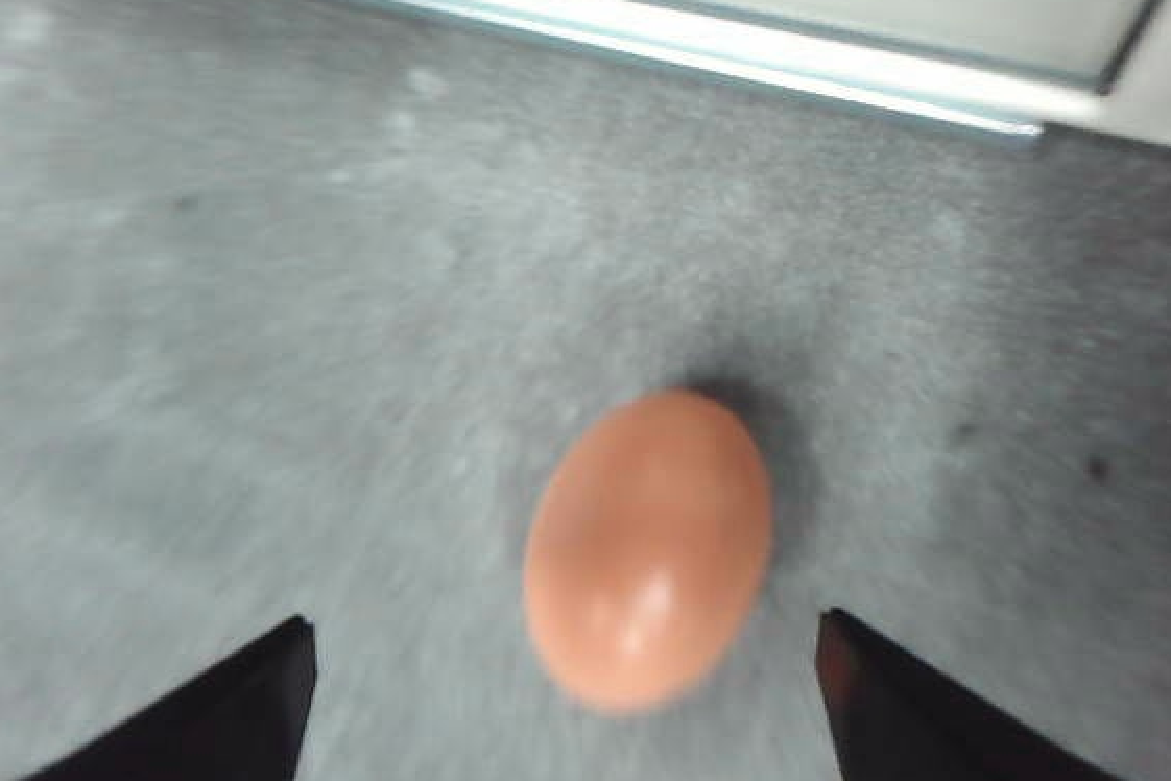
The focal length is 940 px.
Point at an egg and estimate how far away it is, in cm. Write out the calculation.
Position in the image: (648, 546)
Edge pixels: (594, 709), (698, 396)
Size in pixels = √((698 − 594)² + (709 − 396)²) = 330 px
Physical size ≈ 6.0 cm
Distance from the camera = focal length × physical size ÷ size in pixels = 940 × 6.0 ÷ 330 = 17.1 cm
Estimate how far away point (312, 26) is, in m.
0.240
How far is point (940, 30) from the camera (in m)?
0.159
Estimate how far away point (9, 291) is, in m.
0.248
